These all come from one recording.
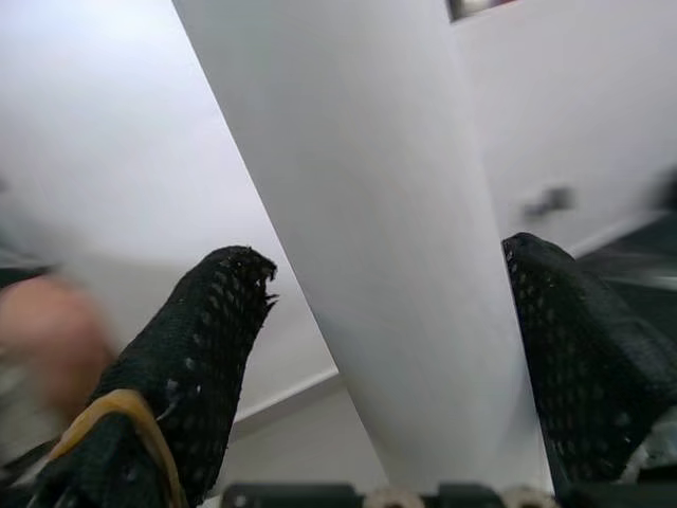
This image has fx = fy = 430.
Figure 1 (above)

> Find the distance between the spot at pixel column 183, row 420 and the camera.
0.060 m.
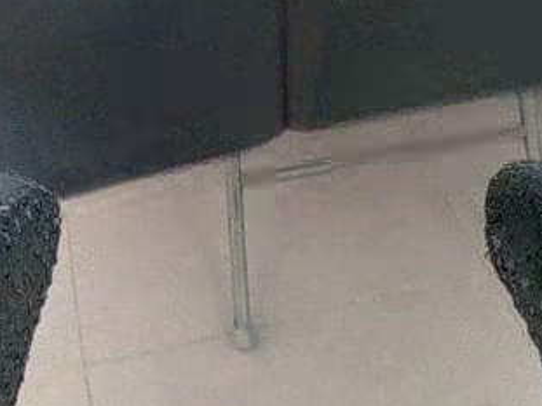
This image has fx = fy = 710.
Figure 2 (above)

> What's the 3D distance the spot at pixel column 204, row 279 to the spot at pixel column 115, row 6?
They're about 0.721 m apart.
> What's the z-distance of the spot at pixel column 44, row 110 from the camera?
Roughly 0.285 m.
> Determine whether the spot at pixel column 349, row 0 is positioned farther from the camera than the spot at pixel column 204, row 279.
no
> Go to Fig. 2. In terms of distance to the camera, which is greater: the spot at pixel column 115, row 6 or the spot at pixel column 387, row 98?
The spot at pixel column 387, row 98 is farther.
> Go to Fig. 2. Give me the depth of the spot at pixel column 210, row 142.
Looks like 0.313 m.
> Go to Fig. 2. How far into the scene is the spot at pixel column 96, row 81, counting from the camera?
Depth: 0.285 m.
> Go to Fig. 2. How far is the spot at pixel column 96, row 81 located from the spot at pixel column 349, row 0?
Roughly 0.111 m in a straight line.
